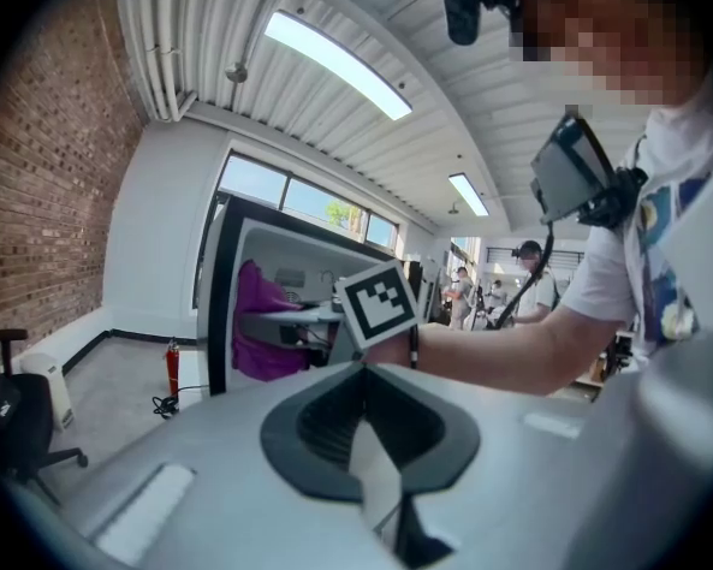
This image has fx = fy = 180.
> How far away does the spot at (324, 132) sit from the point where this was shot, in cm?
169.8 cm
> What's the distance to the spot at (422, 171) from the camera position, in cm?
213.5 cm
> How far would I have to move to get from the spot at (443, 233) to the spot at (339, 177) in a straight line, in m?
2.675 m
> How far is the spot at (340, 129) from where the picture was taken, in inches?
63.4 in
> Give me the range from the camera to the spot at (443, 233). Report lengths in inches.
150.4 in
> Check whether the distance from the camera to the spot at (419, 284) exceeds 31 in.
No
